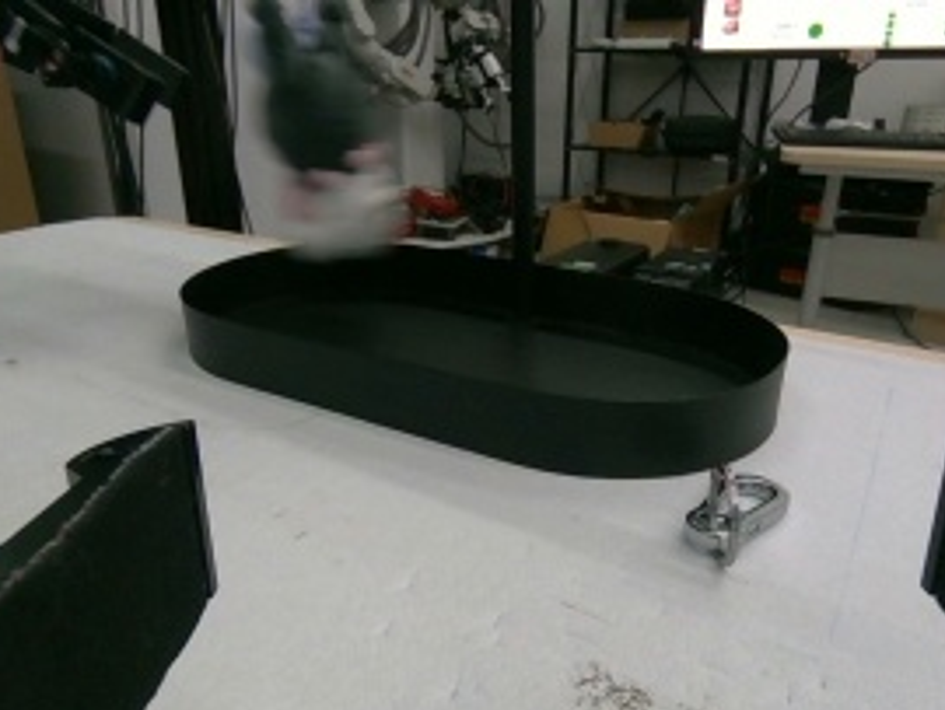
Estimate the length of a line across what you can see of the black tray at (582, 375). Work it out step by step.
Physical size ≈ 25.0 cm
Edge pixels: (187, 311), (774, 405)
Apparent size = √((774 − 187)² + (405 − 311)²) = 594 px
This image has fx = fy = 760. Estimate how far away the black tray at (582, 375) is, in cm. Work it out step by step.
Depth = focal length × physical size / apparent size = 760 × 25.0 / 594 = 32.0 cm
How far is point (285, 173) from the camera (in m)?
0.397
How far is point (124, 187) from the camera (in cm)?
144.5
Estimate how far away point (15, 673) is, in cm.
5.9
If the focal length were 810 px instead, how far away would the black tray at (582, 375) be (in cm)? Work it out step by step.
Depth = focal length × physical size / apparent size = 810 × 25.0 / 594 = 34.1 cm
